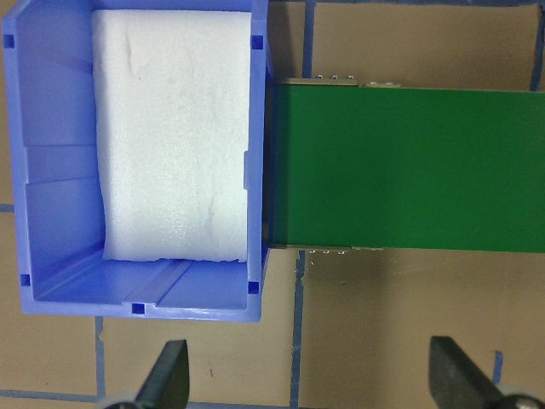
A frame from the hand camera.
Question: Find the foam. Give the pixel, then the depth in cm. If it isn't there, say "None".
Answer: (x=169, y=129), 40 cm

